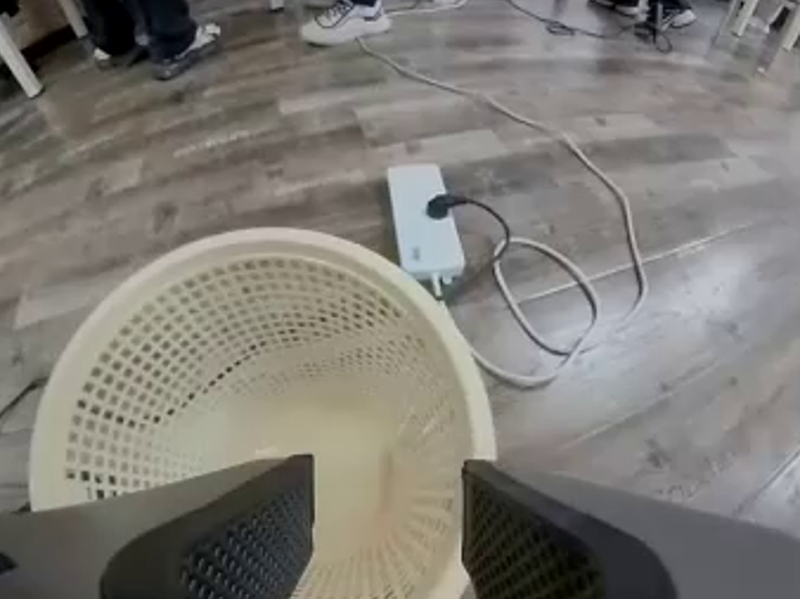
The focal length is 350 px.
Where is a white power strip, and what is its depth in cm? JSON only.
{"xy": [420, 219], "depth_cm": 54.3}
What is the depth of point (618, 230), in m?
0.562
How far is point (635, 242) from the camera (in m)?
0.547
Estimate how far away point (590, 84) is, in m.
0.846
